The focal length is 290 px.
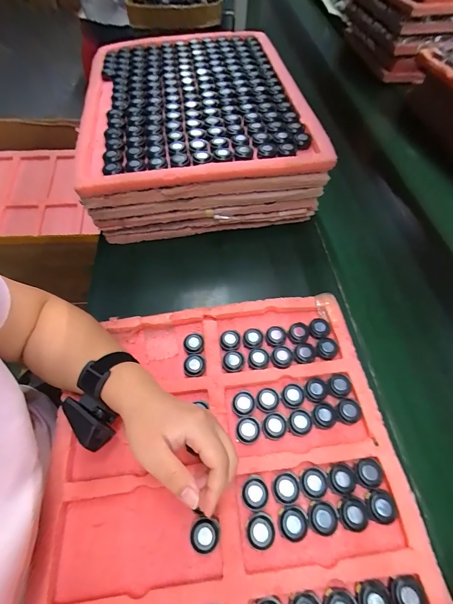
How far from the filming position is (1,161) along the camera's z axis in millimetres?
825

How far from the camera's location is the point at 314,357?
389mm

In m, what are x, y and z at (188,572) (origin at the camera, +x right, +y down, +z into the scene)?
(-0.037, 0.263, 0.286)

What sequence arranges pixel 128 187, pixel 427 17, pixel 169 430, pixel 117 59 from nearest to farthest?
pixel 169 430 < pixel 128 187 < pixel 117 59 < pixel 427 17

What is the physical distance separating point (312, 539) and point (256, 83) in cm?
70.9

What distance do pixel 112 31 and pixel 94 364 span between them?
6.668 feet

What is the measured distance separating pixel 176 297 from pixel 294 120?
0.38m

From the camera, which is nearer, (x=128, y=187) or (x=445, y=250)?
(x=128, y=187)

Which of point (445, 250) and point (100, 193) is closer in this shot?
point (100, 193)

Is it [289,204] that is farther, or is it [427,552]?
[289,204]

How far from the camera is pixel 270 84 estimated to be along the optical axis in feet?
1.81

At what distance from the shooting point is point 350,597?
10.49 inches

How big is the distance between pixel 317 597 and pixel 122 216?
51.7 cm

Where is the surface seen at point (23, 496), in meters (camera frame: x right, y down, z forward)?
(-0.173, 0.167, 0.251)

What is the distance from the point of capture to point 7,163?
0.83 metres

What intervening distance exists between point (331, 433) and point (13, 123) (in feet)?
3.60

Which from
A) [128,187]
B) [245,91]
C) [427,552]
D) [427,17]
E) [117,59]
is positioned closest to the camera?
[427,552]

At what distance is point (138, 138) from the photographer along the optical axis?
460mm

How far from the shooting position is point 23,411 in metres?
0.28

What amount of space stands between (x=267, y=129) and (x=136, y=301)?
0.39 metres

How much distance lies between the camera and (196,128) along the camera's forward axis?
0.48 meters

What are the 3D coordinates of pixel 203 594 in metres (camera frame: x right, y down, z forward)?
(-0.021, 0.270, 0.271)

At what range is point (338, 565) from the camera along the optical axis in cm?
28.0
